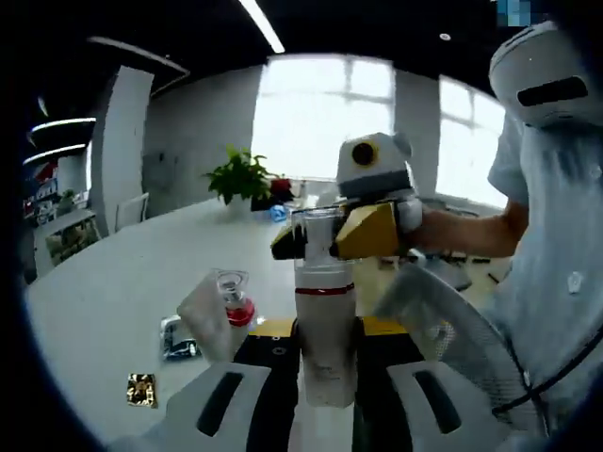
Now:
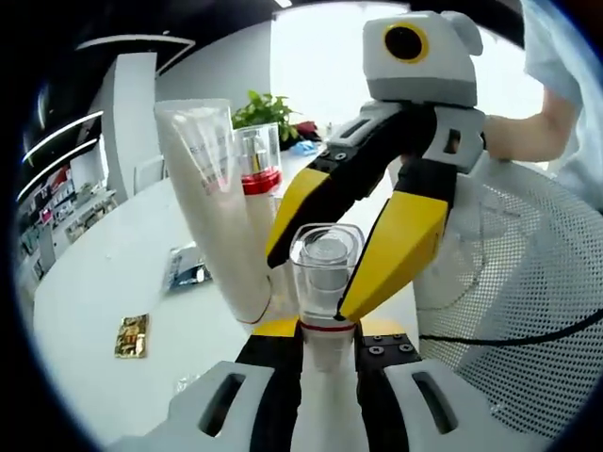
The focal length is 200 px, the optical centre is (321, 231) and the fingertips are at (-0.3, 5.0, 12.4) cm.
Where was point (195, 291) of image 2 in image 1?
[190, 363]
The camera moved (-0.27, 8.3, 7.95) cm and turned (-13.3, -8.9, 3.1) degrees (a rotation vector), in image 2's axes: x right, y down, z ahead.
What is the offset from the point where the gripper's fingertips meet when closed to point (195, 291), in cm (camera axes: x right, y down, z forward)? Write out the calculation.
Same point in image 1: (190, 363)
Lens distortion: too large to triangulate
Estimated depth ≈ 20.0 cm
Right of the camera ≈ -15.3 cm
Down from the camera ≈ 7.2 cm
From the fingertips = (right, down, depth) − fingertips = (-15.3, 7.2, 20.0) − (-0.3, 5.0, 12.4) = (-15.0, 2.2, 7.6) cm
If I closed now, would that point be between the fingertips? no
